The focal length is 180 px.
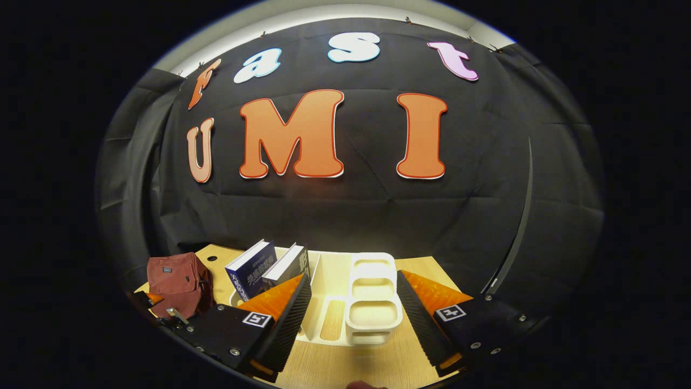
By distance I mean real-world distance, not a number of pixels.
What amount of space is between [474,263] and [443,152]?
60.7cm

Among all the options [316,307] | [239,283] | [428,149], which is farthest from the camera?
[428,149]

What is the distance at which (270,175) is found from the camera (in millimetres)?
502

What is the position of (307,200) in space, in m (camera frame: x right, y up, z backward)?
(-0.121, -0.003, -0.529)

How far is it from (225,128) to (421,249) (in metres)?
0.907

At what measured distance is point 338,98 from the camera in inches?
16.81

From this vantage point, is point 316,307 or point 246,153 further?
point 246,153

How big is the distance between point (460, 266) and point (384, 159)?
0.639m

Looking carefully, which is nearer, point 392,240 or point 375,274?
point 375,274

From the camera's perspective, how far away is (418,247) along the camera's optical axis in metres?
0.611

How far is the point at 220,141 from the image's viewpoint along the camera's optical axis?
472mm

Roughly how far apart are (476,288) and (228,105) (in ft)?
4.885

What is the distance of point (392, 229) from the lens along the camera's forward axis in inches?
22.36

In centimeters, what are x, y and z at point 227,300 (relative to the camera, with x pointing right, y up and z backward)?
(-37.4, -36.0, -35.0)

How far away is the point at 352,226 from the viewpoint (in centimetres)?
56.4

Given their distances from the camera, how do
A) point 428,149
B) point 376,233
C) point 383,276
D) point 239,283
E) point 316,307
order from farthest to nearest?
point 376,233
point 428,149
point 316,307
point 383,276
point 239,283

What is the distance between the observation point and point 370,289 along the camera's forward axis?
0.305 metres

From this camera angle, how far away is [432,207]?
525 mm

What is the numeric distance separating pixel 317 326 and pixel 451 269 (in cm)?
61.6

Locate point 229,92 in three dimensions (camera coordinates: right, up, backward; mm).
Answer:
(-454, 473, -424)

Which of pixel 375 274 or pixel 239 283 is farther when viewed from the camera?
pixel 375 274

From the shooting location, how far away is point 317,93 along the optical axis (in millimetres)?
427

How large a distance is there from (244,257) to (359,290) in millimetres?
240
